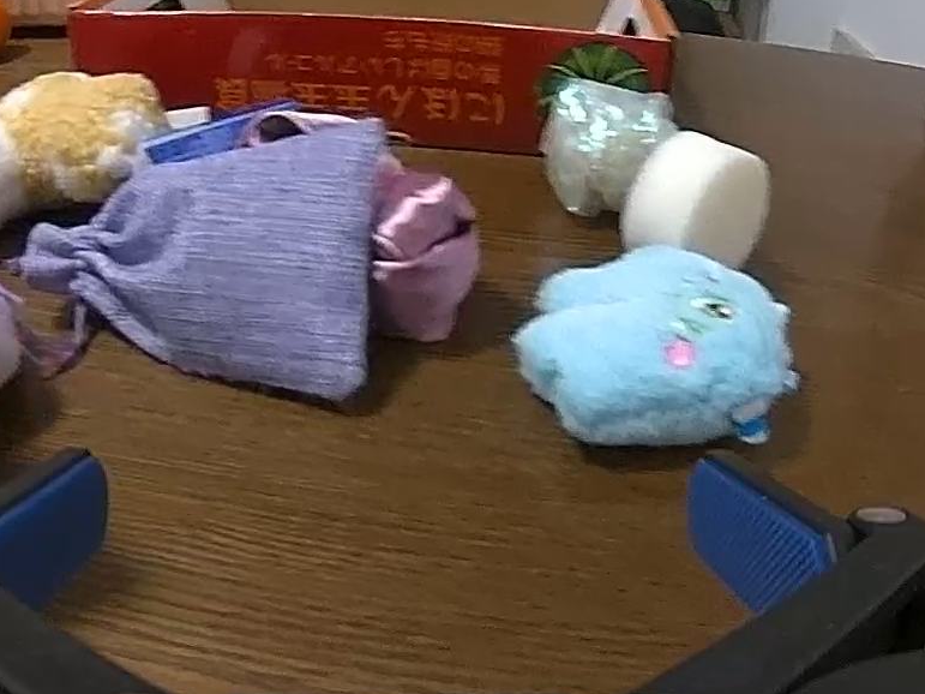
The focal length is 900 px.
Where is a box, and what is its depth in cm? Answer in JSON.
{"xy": [373, 70], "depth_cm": 45.2}
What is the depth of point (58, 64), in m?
0.61
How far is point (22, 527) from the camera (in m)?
0.10
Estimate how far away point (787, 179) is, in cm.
45.9
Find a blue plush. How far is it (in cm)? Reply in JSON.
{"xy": [659, 346], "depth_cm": 25.5}
